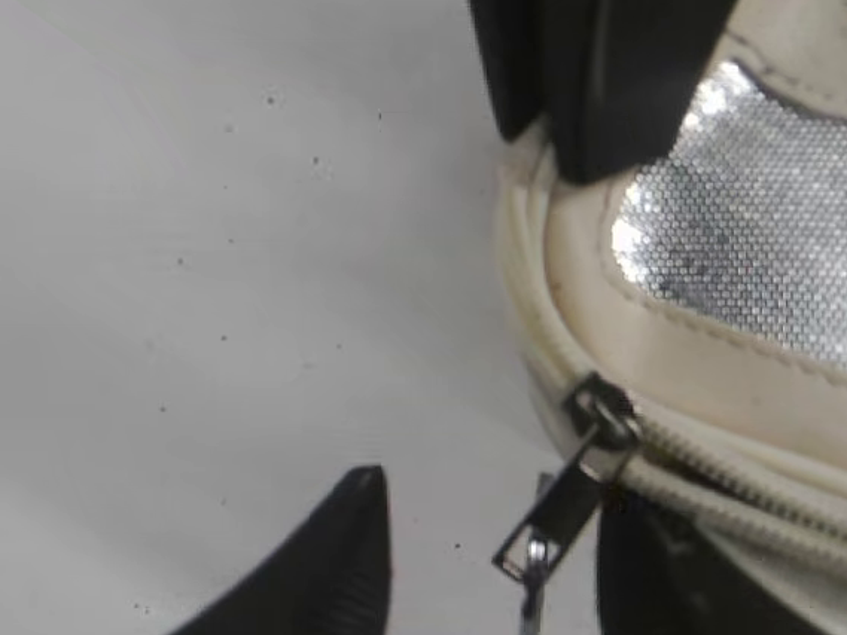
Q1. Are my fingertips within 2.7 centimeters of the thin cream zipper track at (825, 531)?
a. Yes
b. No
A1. b

